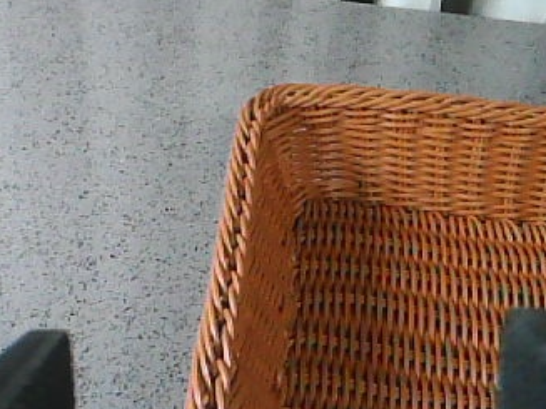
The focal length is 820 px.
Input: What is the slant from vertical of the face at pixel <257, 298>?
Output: approximately 22 deg
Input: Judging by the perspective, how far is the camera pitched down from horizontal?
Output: approximately 46 deg
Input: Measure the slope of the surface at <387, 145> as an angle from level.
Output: approximately 71 deg
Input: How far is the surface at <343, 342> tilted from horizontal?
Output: approximately 1 deg
